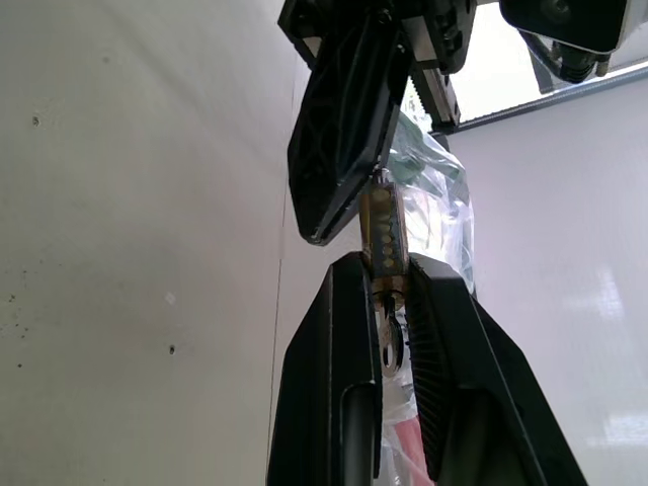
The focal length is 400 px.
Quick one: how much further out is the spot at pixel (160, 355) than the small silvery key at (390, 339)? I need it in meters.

0.10

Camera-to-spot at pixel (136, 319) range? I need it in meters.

0.18

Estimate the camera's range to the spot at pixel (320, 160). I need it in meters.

0.10

